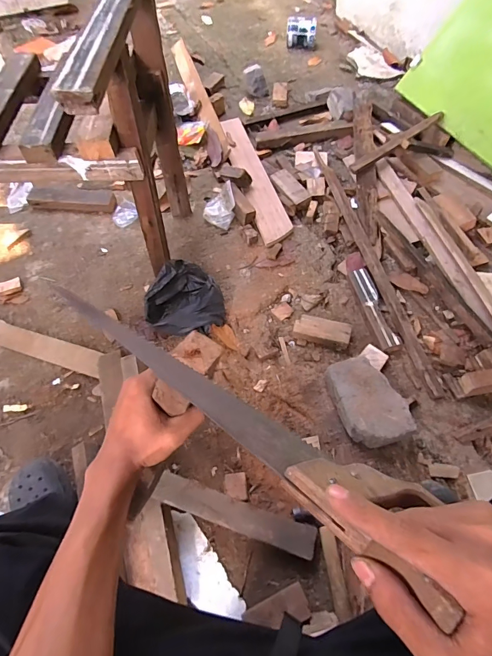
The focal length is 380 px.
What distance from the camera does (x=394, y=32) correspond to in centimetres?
157.2

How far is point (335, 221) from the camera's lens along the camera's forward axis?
3.846 ft

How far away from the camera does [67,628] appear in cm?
28.2

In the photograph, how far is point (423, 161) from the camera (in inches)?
47.62

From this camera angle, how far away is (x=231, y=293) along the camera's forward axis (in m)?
1.058

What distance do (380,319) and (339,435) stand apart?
1.047 ft

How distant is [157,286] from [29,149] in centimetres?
41.6

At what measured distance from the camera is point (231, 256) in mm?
1120

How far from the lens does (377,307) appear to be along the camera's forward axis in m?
0.981

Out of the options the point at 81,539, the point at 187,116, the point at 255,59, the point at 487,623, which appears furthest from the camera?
the point at 255,59

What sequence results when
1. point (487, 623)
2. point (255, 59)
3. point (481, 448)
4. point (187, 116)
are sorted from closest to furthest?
1. point (487, 623)
2. point (481, 448)
3. point (187, 116)
4. point (255, 59)

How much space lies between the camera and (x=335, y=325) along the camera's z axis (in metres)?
0.950

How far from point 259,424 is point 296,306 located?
2.528 feet

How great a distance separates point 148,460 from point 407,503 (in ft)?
0.765

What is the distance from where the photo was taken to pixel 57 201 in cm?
122.1

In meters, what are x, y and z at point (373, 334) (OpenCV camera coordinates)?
(0.323, 0.015, 0.955)

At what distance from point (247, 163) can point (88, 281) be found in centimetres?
65.1

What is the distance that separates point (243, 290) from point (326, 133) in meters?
0.723

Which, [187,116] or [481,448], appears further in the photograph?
[187,116]

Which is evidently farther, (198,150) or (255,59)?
(255,59)

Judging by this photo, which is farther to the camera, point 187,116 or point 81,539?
point 187,116

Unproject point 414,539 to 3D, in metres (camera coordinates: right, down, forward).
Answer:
(0.090, 0.112, 0.200)

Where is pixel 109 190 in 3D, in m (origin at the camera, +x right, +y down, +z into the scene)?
(-0.441, -0.446, 1.225)
